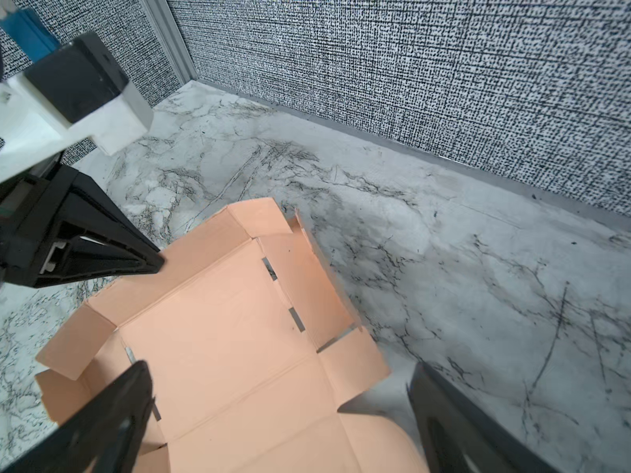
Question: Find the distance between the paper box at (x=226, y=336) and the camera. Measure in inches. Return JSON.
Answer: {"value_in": 8.1}

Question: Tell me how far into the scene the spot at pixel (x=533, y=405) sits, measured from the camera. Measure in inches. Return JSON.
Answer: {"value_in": 8.5}

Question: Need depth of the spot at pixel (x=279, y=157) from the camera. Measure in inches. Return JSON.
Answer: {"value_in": 15.9}

